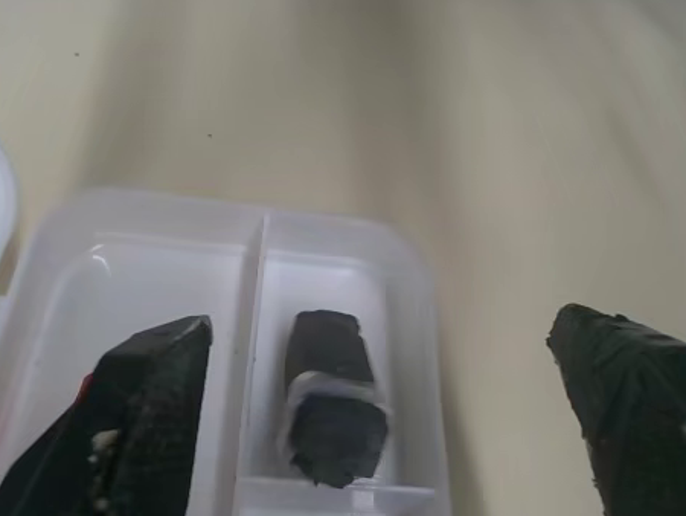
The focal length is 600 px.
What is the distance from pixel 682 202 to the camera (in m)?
0.200

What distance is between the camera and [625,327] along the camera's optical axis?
0.089 m

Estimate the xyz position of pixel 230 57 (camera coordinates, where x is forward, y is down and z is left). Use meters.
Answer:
(0.202, -0.067, 0.037)

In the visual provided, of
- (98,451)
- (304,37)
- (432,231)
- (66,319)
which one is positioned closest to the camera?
(98,451)

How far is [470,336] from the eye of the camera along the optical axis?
0.503 feet

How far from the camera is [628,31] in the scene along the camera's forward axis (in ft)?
0.836

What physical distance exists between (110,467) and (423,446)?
0.282 ft

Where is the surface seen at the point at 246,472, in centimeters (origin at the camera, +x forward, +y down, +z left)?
(12.8, 4.6, 2.1)

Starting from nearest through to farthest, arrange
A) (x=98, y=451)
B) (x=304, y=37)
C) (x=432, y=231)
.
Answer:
(x=98, y=451) → (x=432, y=231) → (x=304, y=37)

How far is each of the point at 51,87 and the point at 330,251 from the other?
9.7cm

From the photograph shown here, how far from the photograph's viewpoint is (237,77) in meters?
0.197

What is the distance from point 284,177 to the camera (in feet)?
0.574

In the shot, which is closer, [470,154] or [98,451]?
[98,451]

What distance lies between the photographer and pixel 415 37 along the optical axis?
0.741ft

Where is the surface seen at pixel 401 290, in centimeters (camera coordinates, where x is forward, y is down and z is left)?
(15.8, 0.9, -1.5)

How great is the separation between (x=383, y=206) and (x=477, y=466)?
0.250ft

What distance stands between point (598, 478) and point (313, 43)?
17.3 cm

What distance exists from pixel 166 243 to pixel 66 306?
29mm

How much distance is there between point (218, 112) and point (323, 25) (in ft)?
0.199

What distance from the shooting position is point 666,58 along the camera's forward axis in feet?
0.813

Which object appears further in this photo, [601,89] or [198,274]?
[601,89]

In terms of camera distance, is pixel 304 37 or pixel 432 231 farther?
pixel 304 37

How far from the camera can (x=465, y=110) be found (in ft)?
0.679
